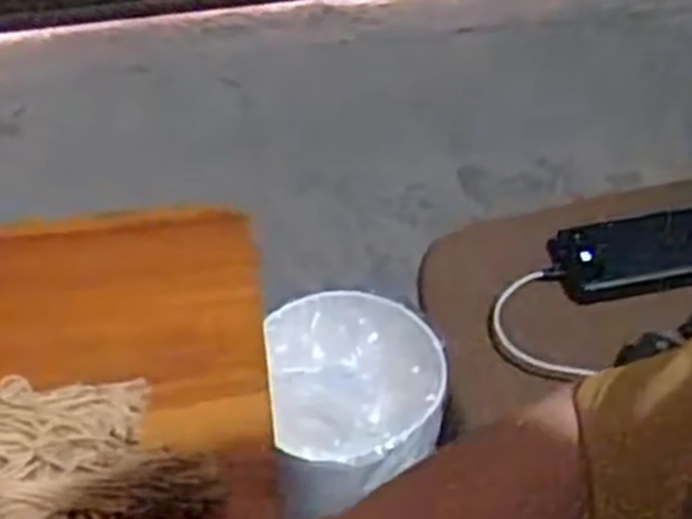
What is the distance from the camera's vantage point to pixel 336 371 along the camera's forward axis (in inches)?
31.78

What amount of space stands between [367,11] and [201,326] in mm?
1413

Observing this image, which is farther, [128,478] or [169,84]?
[169,84]

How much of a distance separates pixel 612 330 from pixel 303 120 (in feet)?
2.91

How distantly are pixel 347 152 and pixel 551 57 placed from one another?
17.39 inches

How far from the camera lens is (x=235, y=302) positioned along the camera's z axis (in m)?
0.50

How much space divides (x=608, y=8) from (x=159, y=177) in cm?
89.5

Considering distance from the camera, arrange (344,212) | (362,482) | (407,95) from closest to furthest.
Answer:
(362,482), (344,212), (407,95)

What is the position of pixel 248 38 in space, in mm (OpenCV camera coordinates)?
(-177, -400, 1765)

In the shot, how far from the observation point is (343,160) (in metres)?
1.59

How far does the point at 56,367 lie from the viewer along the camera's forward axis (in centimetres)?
49.9

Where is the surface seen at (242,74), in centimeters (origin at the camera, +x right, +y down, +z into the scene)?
(-18.0, -32.4, 170.1)

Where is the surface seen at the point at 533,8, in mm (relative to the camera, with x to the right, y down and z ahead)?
(355, -474, 1840)

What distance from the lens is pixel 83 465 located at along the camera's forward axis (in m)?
0.39

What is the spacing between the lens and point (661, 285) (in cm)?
87.3

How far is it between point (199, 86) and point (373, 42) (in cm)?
33.7

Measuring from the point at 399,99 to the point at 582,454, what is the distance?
1345 millimetres

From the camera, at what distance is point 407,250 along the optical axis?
1.49 meters

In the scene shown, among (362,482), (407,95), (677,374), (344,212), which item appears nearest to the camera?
(677,374)

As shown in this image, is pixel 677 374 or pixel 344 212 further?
pixel 344 212

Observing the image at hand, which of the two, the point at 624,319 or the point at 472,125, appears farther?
the point at 472,125

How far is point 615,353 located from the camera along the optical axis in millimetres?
854

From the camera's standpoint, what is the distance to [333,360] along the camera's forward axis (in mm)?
818
